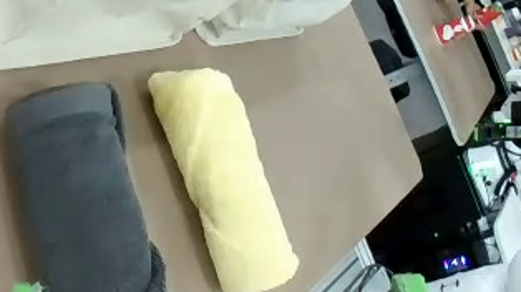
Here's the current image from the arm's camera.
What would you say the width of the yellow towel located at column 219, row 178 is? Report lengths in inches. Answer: 3.0 in.
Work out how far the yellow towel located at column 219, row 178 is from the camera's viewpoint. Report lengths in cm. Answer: 53.9 cm.
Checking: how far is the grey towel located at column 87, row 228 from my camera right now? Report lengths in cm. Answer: 38.9 cm.
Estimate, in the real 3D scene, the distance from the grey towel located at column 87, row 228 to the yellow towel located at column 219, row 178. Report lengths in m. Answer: 0.176 m.
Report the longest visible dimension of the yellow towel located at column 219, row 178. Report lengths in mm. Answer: 214 mm.
